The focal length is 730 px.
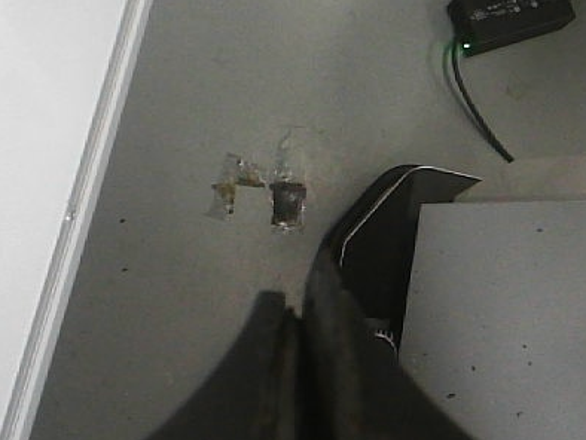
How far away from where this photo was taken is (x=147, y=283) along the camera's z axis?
1.02m

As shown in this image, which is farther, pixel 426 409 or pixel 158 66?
pixel 158 66

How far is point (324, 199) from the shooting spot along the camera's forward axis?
1079mm

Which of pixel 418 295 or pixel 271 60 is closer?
pixel 418 295

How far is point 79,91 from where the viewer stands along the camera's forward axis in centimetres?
35.1

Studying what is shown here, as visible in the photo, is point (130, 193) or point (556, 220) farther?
point (130, 193)

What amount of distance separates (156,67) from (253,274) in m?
0.34

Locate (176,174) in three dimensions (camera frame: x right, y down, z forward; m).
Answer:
(-0.168, -0.066, 1.054)

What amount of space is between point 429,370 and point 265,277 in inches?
12.77

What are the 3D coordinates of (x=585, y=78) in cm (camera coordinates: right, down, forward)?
(47.8, -23.2, 117.7)

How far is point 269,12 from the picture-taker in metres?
1.12

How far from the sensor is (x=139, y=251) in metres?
1.03

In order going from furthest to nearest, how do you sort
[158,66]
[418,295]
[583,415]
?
1. [158,66]
2. [418,295]
3. [583,415]

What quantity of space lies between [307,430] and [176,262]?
0.94m

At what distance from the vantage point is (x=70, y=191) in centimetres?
35.0

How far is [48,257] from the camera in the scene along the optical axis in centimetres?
34.5

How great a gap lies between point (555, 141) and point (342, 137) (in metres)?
0.35

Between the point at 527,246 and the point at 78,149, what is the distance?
47.4 cm

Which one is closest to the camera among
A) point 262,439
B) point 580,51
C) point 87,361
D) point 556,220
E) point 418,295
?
point 262,439

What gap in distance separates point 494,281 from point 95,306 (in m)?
0.55

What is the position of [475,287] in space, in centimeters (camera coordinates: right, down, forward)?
(18.7, 6.9, 75.1)

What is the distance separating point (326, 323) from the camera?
4.21 inches

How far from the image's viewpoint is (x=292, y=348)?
0.11 m
